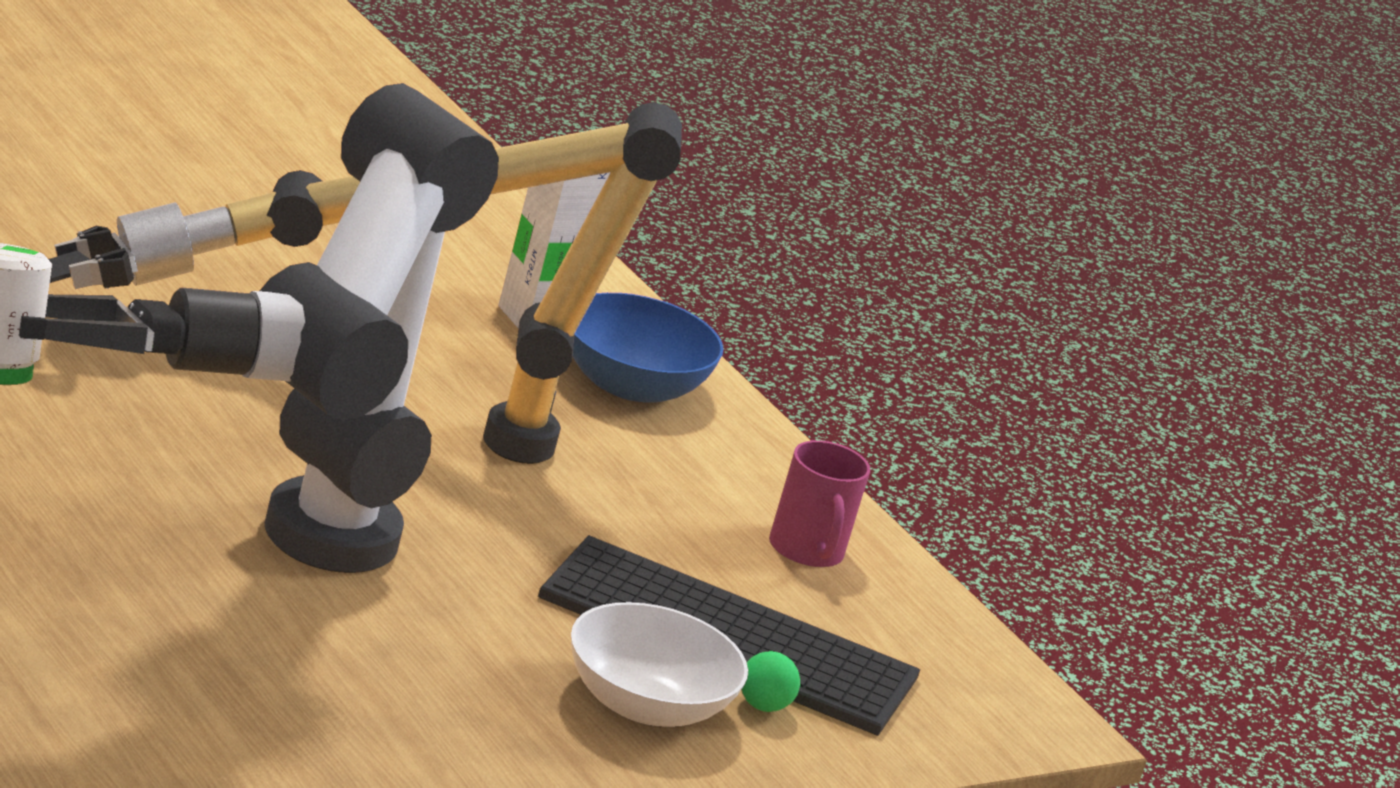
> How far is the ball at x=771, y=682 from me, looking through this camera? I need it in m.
It's about 3.86 m away.
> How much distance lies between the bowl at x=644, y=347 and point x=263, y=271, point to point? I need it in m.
Looks like 0.42 m.
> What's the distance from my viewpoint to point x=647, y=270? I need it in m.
Somewhere near 6.80 m.
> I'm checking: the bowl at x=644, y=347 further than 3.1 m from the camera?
yep
